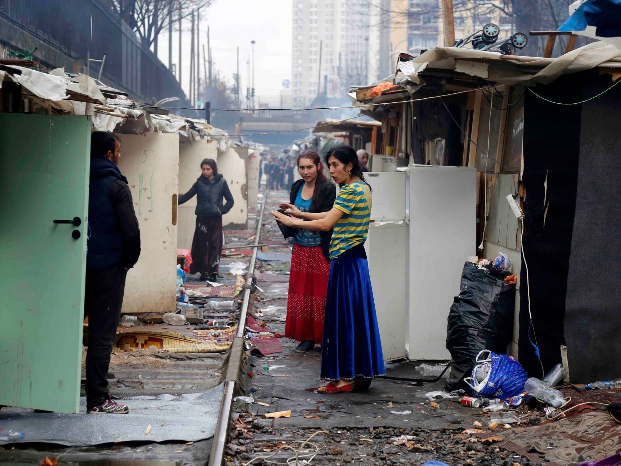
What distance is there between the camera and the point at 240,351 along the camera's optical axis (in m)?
7.18

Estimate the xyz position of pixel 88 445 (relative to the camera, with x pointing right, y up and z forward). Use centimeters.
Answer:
(-150, -143, 473)

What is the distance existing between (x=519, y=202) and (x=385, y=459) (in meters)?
2.90

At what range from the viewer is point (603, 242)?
6.18 m

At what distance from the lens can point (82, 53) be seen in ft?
59.8

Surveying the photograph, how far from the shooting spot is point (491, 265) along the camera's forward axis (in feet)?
22.6

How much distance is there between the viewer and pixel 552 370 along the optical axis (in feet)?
20.4

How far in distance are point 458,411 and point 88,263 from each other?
3219 millimetres

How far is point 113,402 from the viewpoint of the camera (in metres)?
5.41

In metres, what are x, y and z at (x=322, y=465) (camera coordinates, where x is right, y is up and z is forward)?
(0.08, -1.52, 4.63)

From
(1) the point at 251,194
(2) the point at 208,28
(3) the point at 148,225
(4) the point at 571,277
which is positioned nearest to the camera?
(4) the point at 571,277

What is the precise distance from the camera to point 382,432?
5.33m

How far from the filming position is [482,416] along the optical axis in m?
5.74

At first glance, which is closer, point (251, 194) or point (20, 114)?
point (20, 114)

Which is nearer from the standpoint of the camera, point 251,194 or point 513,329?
point 513,329

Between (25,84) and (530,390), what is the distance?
4.60m

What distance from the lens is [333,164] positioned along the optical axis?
6250 mm

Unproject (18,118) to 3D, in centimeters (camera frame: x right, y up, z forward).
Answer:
(-204, 80, 491)

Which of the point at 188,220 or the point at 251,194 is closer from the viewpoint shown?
the point at 188,220

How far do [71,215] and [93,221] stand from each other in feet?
1.16

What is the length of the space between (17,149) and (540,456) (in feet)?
13.7

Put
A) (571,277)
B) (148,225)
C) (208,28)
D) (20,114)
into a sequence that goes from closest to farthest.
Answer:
(20,114), (571,277), (148,225), (208,28)

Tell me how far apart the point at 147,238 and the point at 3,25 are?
448 cm
